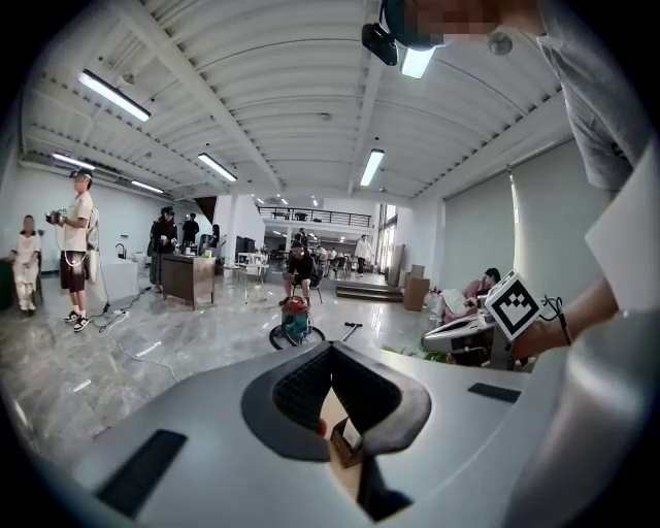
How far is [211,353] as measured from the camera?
3.620 ft

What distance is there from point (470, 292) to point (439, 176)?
2.500 meters

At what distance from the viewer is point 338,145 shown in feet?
7.660

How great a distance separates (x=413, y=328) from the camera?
2.184 meters

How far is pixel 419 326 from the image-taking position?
2275 mm

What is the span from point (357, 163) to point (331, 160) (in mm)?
550

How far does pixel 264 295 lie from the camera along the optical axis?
3.095 meters

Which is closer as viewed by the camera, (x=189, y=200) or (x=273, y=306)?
(x=273, y=306)

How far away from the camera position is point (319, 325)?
208.3 centimetres

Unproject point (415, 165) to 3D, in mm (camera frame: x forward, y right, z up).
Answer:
(2539, 1714, 1998)

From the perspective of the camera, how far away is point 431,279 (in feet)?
10.228

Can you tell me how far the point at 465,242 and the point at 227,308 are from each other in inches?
170.93

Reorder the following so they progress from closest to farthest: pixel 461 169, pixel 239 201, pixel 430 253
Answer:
pixel 461 169, pixel 430 253, pixel 239 201

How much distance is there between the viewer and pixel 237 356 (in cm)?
116.4

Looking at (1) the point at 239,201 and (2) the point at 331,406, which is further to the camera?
(1) the point at 239,201

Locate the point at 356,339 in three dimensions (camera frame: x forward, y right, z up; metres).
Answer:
(1.772, 0.338, -0.892)

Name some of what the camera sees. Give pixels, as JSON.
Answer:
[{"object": "holder", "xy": [347, 438]}]

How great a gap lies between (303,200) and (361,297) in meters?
3.648
